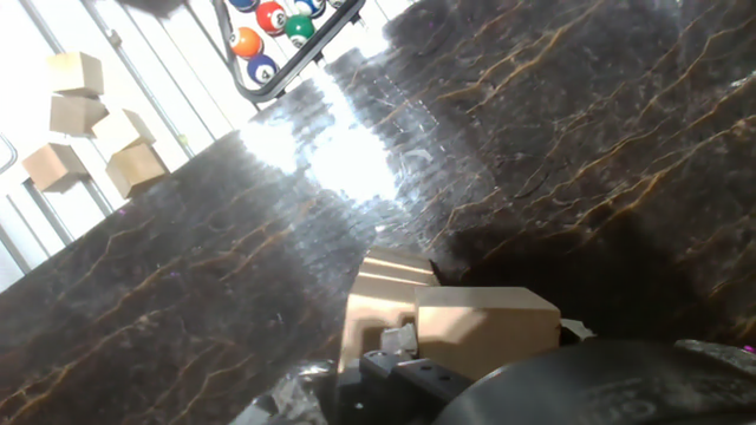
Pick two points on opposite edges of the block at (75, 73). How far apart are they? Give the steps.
Real size ≈ 3.4 cm
Edge pixels: (75, 52), (75, 95)
Size in pixels = 95 - 52 = 43 px
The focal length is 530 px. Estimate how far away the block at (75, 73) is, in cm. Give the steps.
Depth = focal length × real size / size in pixels = 530 × 3.4 / 43 = 41.9 cm
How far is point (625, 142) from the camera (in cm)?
45.4
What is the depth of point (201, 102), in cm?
46.7
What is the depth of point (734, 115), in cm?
45.0
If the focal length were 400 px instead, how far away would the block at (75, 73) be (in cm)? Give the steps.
Depth = focal length × real size / size in pixels = 400 × 3.4 / 43 = 31.6 cm
